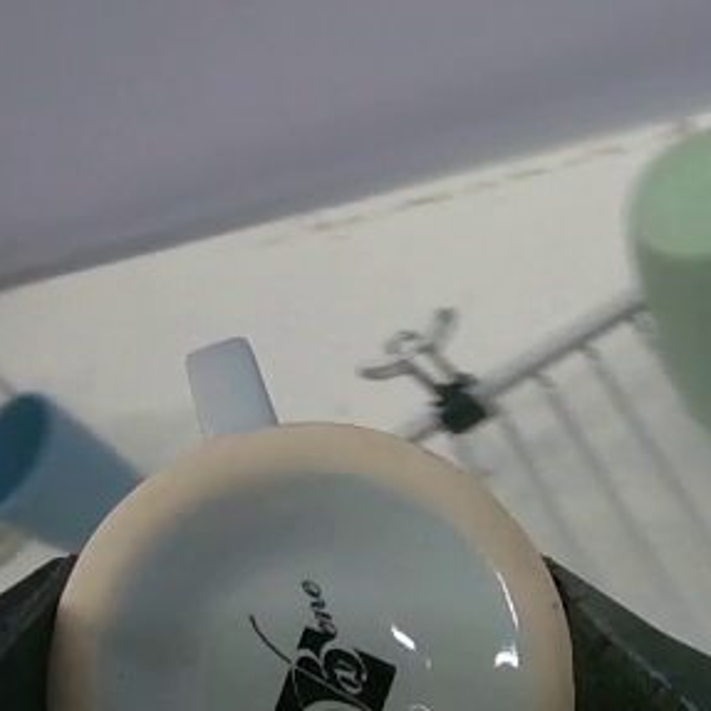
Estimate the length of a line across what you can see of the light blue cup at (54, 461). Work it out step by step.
True span ≈ 6.7 cm
Opposite edges: (4, 522), (83, 426)
Apparent span = √((83 - 4)² + (522 - 426)²) = 124 px
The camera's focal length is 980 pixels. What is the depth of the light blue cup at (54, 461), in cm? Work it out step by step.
Depth = focal length · true span / apparent span = 980 · 6.7 / 124 = 53.0 cm
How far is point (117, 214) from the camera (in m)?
0.781
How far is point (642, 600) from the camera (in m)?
0.416
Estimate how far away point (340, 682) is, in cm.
12.0
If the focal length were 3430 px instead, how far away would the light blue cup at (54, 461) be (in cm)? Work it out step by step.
Depth = focal length · true span / apparent span = 3430 · 6.7 / 124 = 185.3 cm
